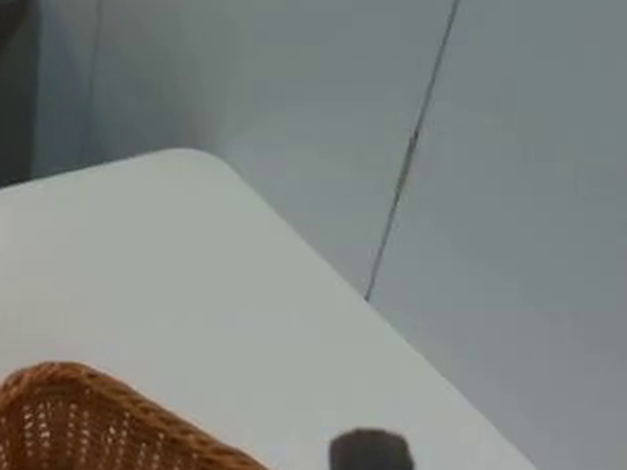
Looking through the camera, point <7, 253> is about 901 millimeters away.
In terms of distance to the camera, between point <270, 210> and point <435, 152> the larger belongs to point <270, 210>.
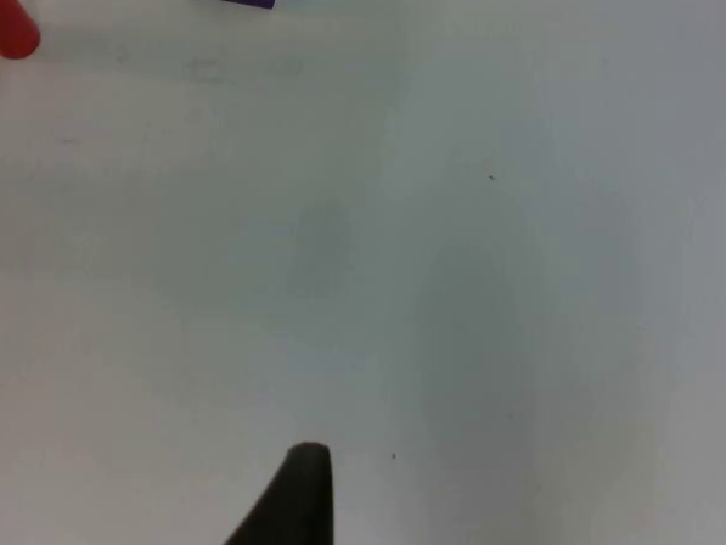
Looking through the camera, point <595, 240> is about 415 millimeters away.
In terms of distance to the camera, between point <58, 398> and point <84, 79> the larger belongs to point <84, 79>.
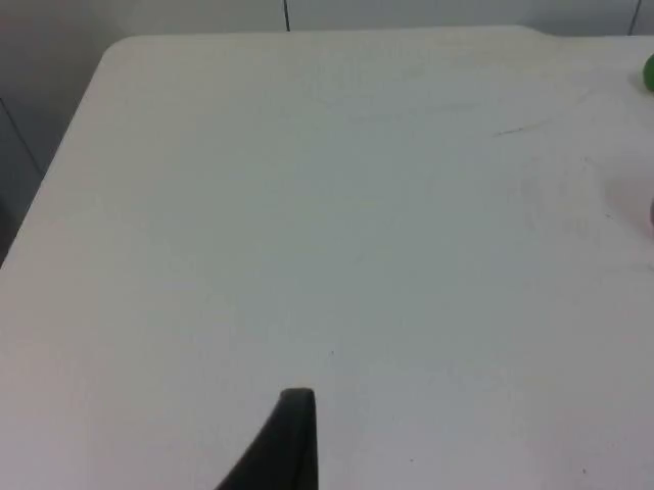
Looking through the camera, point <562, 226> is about 538 millimeters away.
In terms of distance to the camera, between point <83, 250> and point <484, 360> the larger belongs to point <83, 250>.
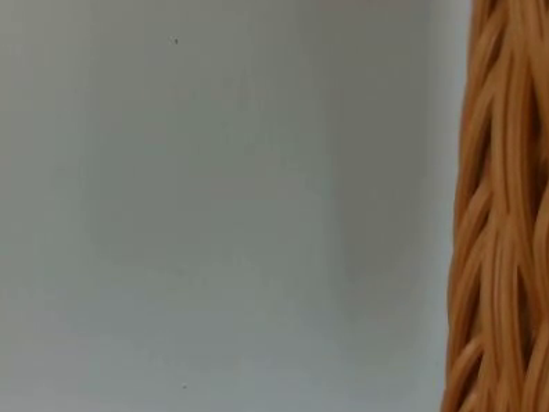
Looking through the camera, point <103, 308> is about 271 millimeters away.
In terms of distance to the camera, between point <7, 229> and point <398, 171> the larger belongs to point <398, 171>.
